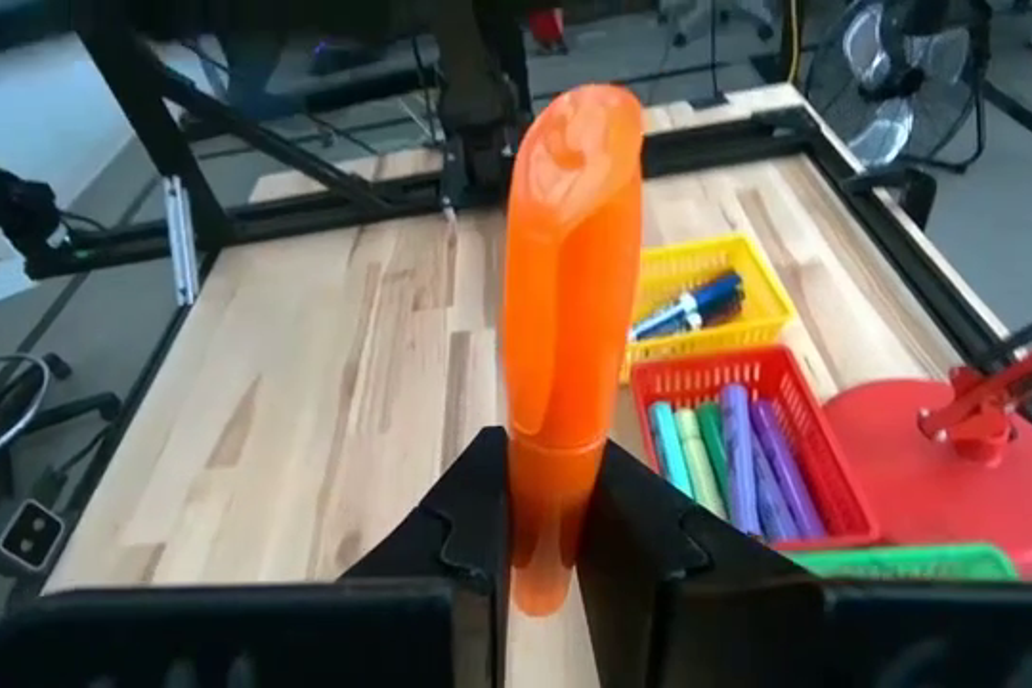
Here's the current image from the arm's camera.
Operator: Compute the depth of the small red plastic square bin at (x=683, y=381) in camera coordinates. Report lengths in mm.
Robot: 454 millimetres
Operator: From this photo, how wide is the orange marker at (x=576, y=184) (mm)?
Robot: 14 millimetres
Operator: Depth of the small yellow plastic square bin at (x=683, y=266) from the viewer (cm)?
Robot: 54.3 centimetres
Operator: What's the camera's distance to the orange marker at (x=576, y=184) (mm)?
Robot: 63 millimetres
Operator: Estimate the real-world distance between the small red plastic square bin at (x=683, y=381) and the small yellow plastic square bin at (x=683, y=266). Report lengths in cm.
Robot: 13.3 centimetres
